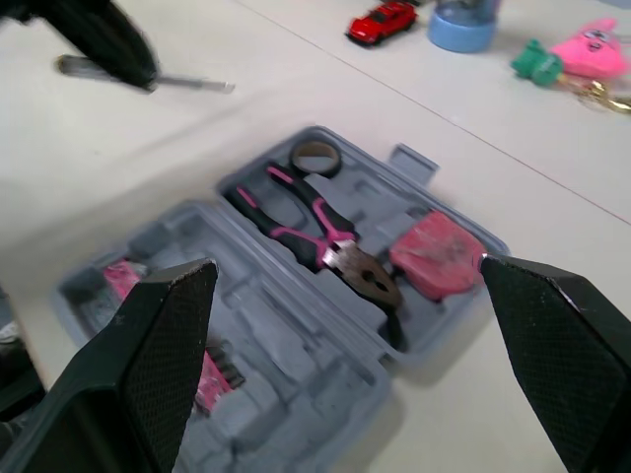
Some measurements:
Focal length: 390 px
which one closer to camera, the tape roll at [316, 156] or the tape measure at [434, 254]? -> the tape measure
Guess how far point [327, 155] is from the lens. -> 13.4 in
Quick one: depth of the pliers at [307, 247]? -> 10.8 in
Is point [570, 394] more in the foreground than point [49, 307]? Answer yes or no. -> yes
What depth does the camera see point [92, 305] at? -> 10.3 in
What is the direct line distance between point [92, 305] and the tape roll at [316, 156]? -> 8.3 in
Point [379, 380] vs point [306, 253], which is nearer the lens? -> point [379, 380]
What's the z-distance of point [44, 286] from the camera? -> 11.0 in
